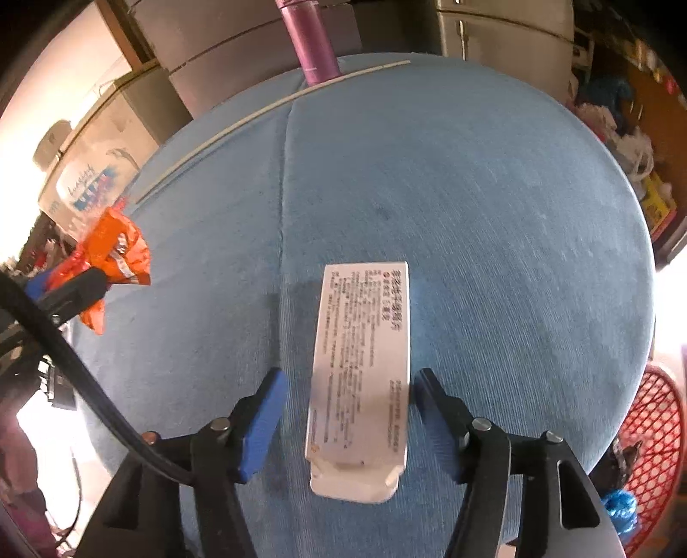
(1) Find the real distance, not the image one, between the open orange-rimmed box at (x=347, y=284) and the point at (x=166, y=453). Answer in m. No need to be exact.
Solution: Not in view.
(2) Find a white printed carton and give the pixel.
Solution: (x=361, y=378)
